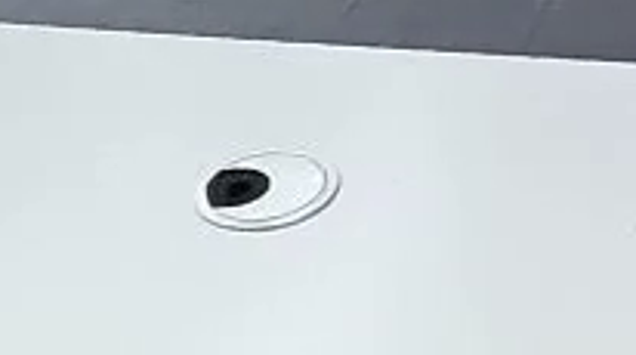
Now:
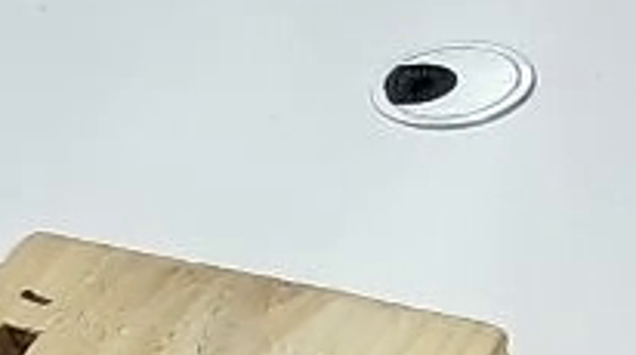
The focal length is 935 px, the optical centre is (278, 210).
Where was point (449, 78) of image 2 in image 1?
[263, 182]
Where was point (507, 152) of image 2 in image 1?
[304, 254]
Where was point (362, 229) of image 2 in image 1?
[168, 327]
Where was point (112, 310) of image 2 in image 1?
out of view
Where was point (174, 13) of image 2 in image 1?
[23, 112]
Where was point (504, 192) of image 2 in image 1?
[296, 292]
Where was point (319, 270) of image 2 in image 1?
out of view
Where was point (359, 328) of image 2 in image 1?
out of view
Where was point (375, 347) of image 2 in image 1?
out of view
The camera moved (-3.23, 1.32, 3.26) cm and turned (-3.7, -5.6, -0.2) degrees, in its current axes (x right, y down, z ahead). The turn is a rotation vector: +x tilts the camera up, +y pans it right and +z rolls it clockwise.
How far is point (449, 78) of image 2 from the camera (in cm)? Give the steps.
Match in image 1: (263, 182)
Lens distortion: small
Without the rotation = (263, 182) rotated by (3.7, 5.6, 0.2) degrees = (355, 121)
Parallax in x = 355 - 449 = -94 px
Pixels from centre = 355 - 278 = 77 px
Depth = (focal length × move right - pixels from centre × move ahead) / parallax = (935 × (-3.23) - 77 × 3.26) / (-94) = (-3020.05 - 251.02) / (-94) = -3271.07 / (-94) = 34.8 cm
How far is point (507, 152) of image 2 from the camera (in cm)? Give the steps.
Match in image 1: (304, 254)
Lens distortion: small
Without the rotation = (304, 254) rotated by (3.7, 5.6, 0.2) degrees = (396, 194)
Parallax in x = 396 - 507 = -111 px
Pixels from centre = 396 - 278 = 118 px
Depth = (focal length × move right - pixels from centre × move ahead) / parallax = (935 × (-3.23) - 118 × 3.26) / (-111) = (-3020.05 - 384.68) / (-111) = -3404.73 / (-111) = 30.7 cm
